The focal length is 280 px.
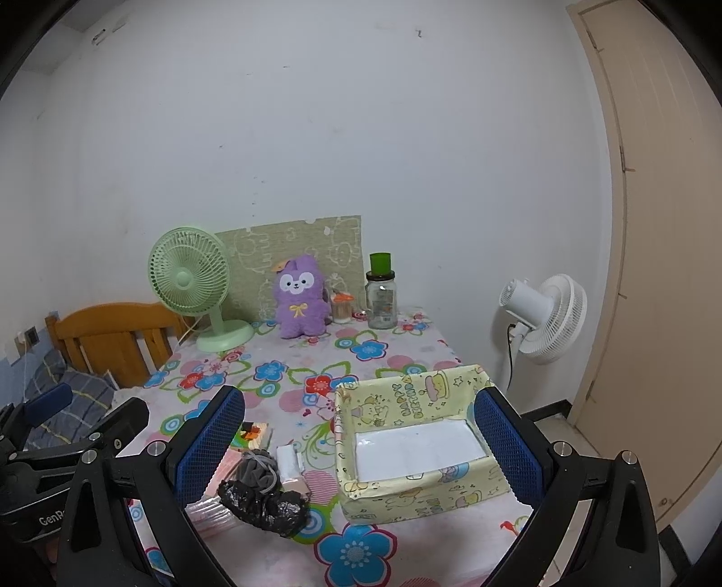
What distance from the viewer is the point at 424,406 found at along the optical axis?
0.359 meters

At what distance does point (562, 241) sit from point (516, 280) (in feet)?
1.197

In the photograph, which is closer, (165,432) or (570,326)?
(165,432)

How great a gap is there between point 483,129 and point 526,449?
918 mm

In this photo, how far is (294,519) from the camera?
22.7 cm

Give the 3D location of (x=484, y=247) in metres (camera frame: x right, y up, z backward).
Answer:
(0.401, 0.199, -0.807)

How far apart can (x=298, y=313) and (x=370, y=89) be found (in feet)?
2.198

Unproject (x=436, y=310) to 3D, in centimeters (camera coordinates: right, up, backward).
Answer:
(24.7, -0.2, -86.7)

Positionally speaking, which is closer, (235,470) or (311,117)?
(235,470)

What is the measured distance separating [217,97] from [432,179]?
70.2 centimetres

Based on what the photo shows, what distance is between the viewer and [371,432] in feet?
1.205

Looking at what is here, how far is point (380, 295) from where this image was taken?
2.253ft

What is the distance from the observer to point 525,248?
0.816 meters

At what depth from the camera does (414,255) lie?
80.2 cm

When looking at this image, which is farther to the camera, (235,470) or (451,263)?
(451,263)

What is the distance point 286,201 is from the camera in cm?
71.7

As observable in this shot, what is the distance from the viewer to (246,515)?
0.742 ft

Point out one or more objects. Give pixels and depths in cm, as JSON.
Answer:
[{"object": "white roll", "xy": [289, 461], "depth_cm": 31.6}, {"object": "white fan", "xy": [544, 319], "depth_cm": 68.6}, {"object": "crumpled black bag", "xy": [264, 501], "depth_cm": 24.5}, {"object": "grey scrunchie", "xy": [257, 470], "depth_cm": 28.4}, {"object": "yellow patterned box", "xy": [420, 447], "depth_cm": 33.7}]
